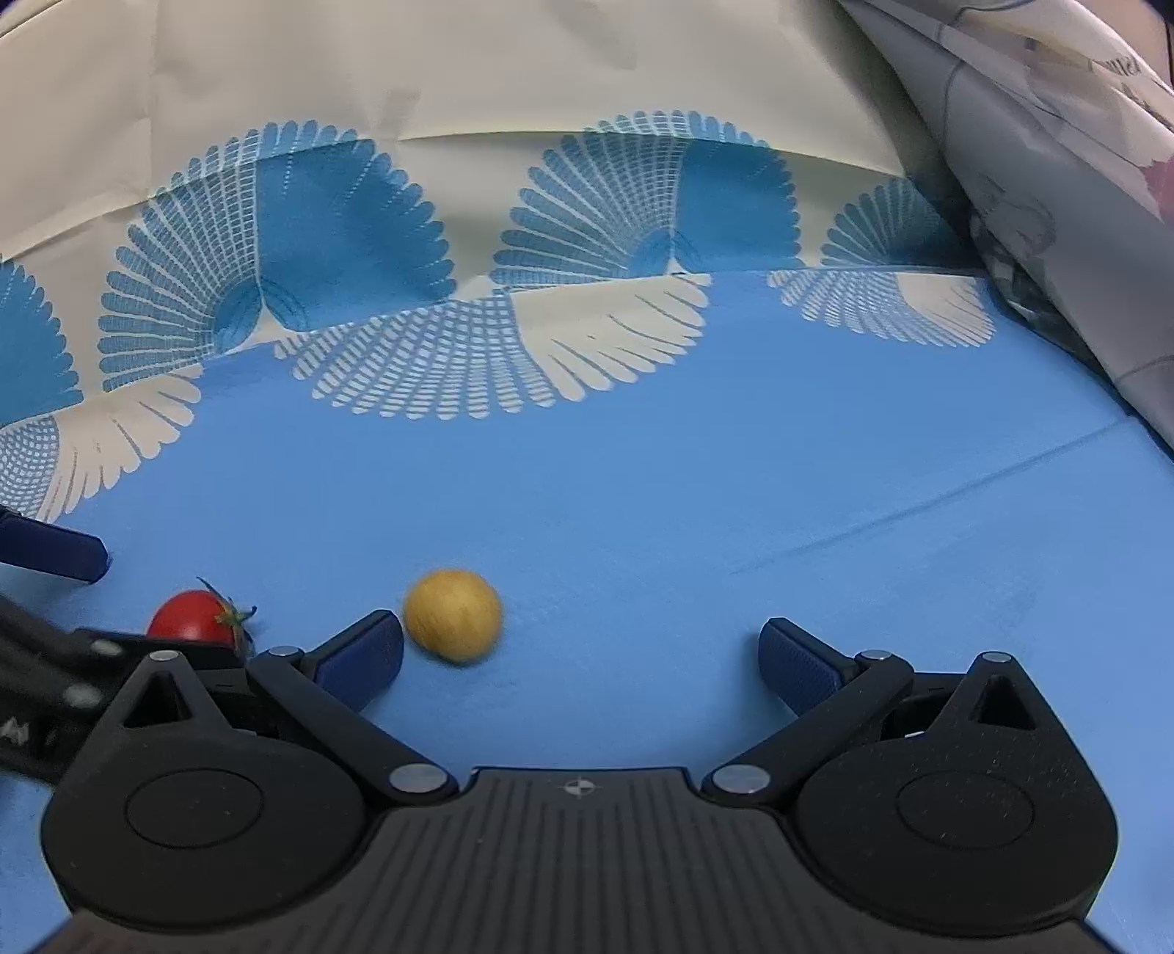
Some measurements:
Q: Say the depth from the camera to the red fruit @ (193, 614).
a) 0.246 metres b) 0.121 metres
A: b
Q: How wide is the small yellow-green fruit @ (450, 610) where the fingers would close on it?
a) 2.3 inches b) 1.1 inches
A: b
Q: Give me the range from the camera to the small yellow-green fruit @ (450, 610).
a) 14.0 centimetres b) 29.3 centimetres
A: a
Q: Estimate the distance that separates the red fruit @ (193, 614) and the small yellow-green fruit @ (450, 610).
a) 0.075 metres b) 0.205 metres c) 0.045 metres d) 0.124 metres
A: a
